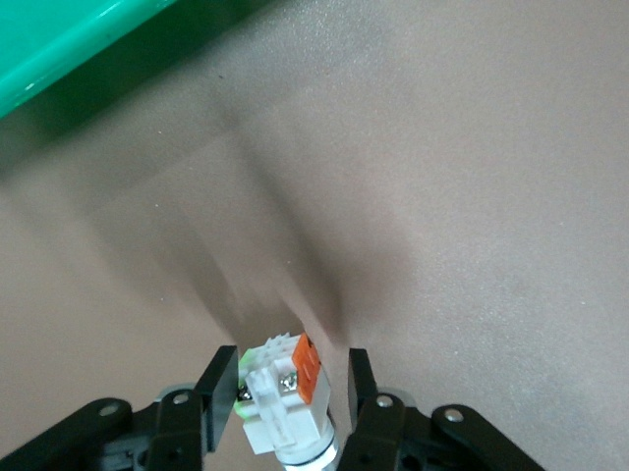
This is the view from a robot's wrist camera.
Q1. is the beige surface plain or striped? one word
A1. Plain

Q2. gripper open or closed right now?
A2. It's open, with the two black fingers apart.

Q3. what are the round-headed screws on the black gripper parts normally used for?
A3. They fasten parts together.

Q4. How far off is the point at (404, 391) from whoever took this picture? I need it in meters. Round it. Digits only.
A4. 0.18

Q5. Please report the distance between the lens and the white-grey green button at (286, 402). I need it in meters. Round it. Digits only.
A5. 0.15

